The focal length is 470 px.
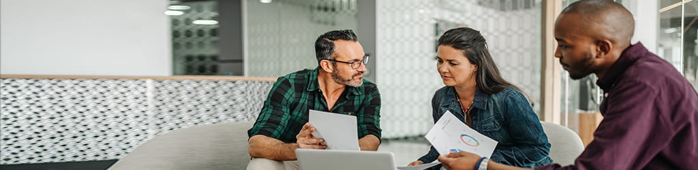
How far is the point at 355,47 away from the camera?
1.88m

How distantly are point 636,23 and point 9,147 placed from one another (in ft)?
15.1

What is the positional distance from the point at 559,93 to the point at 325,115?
2396 millimetres

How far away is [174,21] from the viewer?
6.98 meters

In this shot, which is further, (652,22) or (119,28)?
(119,28)

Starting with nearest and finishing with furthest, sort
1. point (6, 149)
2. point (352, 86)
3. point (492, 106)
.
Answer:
point (492, 106) < point (352, 86) < point (6, 149)

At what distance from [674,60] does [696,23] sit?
0.26m

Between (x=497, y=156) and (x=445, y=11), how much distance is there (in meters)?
4.26

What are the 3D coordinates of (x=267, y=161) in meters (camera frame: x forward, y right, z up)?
(1.71, -0.30, -0.28)

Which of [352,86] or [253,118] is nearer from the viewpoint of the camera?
[352,86]

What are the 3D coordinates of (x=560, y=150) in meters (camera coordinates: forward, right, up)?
(1.78, 0.81, -0.25)

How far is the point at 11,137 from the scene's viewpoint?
3748 millimetres

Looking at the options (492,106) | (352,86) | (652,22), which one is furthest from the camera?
(652,22)

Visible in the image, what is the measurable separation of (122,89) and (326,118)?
315cm

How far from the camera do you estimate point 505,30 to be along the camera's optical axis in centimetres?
500

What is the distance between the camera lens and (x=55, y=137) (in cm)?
383

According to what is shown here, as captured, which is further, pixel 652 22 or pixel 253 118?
pixel 253 118

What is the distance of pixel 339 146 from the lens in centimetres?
149

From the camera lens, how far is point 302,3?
6.47 metres

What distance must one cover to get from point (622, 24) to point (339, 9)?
5.16m

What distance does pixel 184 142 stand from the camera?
206 cm

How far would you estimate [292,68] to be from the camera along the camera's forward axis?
6688 millimetres

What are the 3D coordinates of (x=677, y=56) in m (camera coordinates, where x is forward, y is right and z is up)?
(2.39, 1.68, 0.14)
